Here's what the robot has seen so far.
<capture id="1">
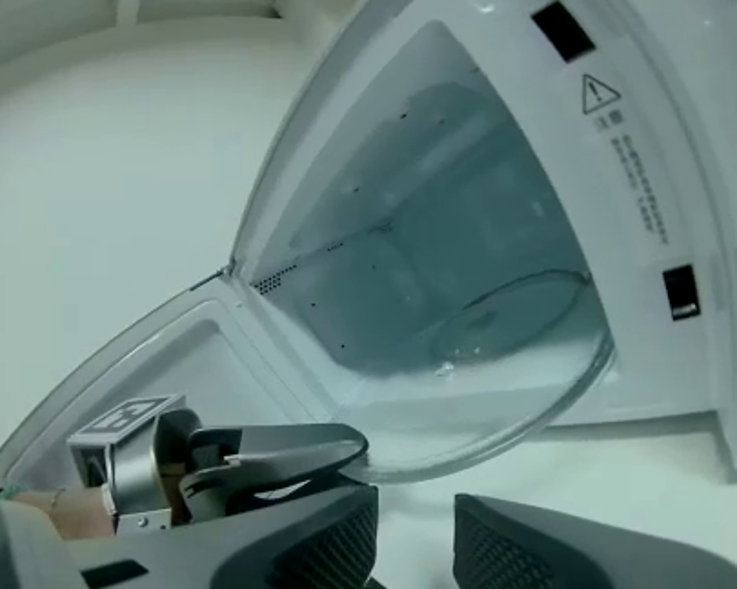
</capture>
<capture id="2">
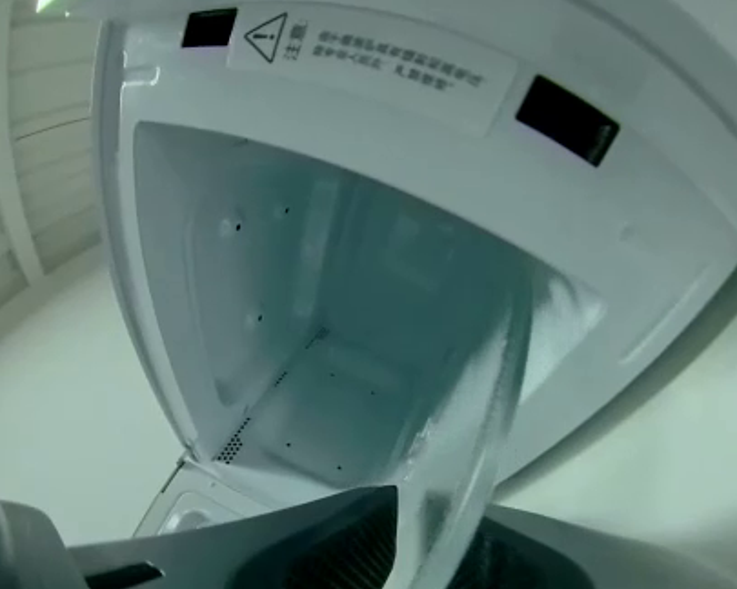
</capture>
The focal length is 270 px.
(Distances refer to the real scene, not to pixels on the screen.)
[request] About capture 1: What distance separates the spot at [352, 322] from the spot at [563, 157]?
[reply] 332 mm.
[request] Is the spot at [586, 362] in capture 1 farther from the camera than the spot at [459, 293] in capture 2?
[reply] No.
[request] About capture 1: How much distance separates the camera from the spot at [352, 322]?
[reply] 388 mm.
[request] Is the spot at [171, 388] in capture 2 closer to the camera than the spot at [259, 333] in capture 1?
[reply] Yes.
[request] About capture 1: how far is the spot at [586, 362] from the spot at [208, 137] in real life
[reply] 1266 mm.
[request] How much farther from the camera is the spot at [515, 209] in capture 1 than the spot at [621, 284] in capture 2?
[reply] 271 mm.
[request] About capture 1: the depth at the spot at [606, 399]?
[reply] 100 mm.
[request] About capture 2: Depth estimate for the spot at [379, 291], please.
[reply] 387 mm.
